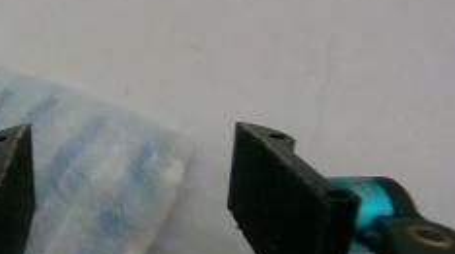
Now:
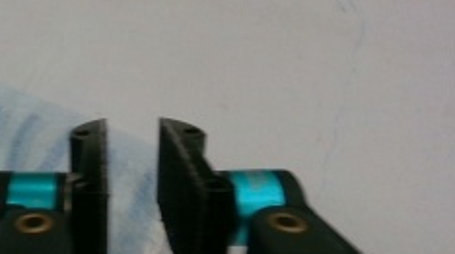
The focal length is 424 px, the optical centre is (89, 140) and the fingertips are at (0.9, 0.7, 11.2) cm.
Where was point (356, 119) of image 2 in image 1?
[352, 43]
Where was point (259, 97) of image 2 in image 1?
[236, 32]
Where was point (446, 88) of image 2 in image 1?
out of view
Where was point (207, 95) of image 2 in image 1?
[175, 38]
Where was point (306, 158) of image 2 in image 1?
[296, 94]
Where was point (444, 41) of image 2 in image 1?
out of view
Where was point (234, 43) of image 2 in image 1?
out of view
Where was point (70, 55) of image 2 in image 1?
[17, 11]
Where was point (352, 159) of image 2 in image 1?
[352, 90]
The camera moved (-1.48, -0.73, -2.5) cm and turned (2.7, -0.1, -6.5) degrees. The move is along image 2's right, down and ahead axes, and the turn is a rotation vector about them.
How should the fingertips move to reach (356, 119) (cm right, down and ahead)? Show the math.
In image 1: (352, 43)
Lens distortion: small
Without the rotation = (352, 43) rotated by (-2.7, 0.1, 6.5) degrees = (359, 94)
Shift in y = 94 − 119 = -25 px
Pixels from centre = 94 − 140 = -46 px
Depth = (focal length × move down − pixels from centre × move ahead) / shift = (424 × (-0.73) − (-46) × (-2.5)) / (-25) = (-309.52 − 115) / (-25) = -424.52 / (-25) = 17.0 cm
Right of the camera = (x − centre x) × depth / focal length = (356 − 89) × 17.0 / 424 = 10.7 cm
Down from the camera = (y − centre y) × depth / focal length = (119 − 140) × 17.0 / 424 = -0.8 cm
From the fingertips = (right, down, depth) − fingertips = (10.7, -0.8, 17.0) − (0.9, 0.7, 11.2) = (9.8, -1.5, 5.8) cm
Would the fingertips close on that exact spot? no
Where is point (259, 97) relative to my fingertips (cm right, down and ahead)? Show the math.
In image 1: (236, 32)
Lens distortion: small
Without the rotation = (236, 32) rotated by (-2.7, 0.1, 6.5) degrees = (245, 70)
Shift in y = 70 − 97 = -27 px
Pixels from centre = 70 − 140 = -70 px
Depth = (focal length × move down − pixels from centre × move ahead) / shift = (424 × (-0.73) − (-70) × (-2.5)) / (-27) = (-309.52 − 175) / (-27) = -484.52 / (-27) = 17.9 cm
Right of the camera = (x − centre x) × depth / focal length = (259 − 89) × 17.9 / 424 = 7.2 cm
Down from the camera = (y − centre y) × depth / focal length = (97 − 140) × 17.9 / 424 = -1.8 cm
From the fingertips = (right, down, depth) − fingertips = (7.2, -1.8, 17.9) − (0.9, 0.7, 11.2) = (6.3, -2.5, 6.7) cm
Would the fingertips close on that exact spot? no
